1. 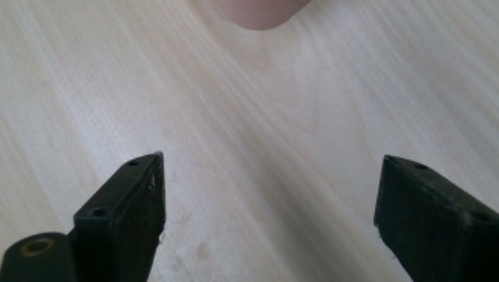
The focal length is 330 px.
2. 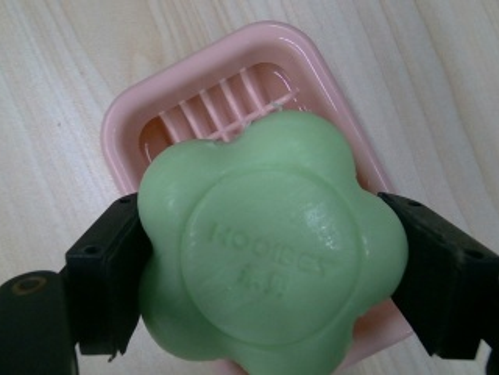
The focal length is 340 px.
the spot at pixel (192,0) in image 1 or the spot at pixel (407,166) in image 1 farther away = the spot at pixel (192,0) in image 1
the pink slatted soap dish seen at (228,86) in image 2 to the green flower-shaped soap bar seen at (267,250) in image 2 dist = 0.083 m
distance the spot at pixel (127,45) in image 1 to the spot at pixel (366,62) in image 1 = 0.117 m
